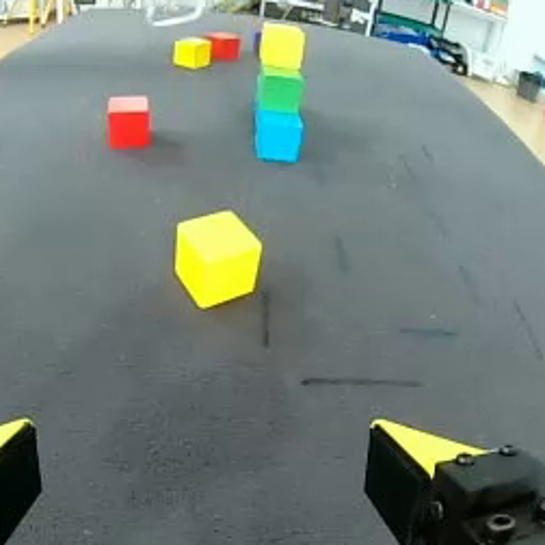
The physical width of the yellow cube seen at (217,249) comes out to 4.4cm.
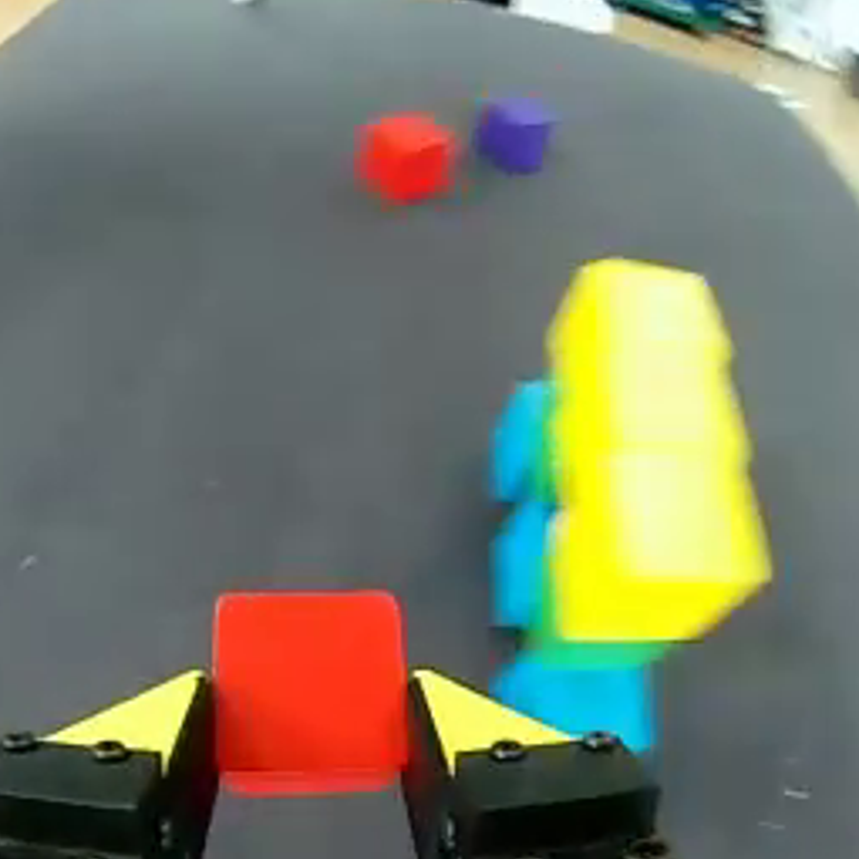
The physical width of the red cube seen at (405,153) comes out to 4.5cm.
